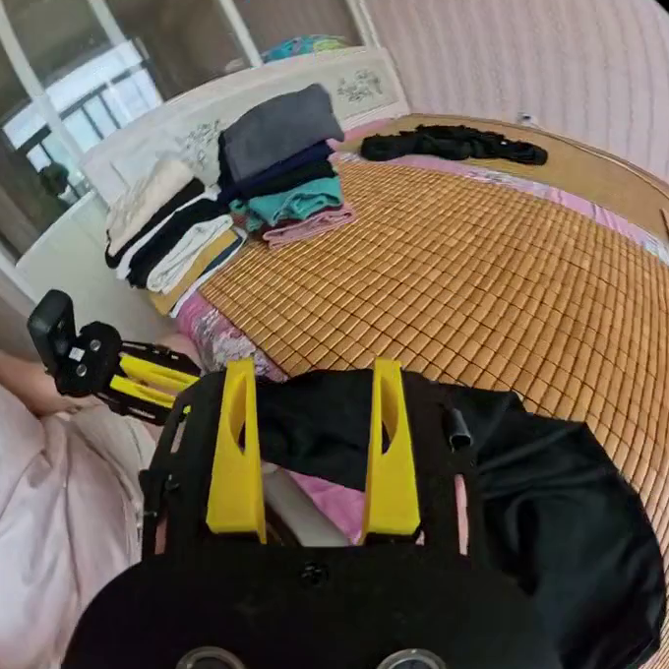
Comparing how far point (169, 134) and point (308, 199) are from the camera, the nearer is point (308, 199).
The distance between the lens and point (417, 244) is 550 millimetres.
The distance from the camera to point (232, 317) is 535 millimetres.
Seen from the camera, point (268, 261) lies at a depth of 632 millimetres.
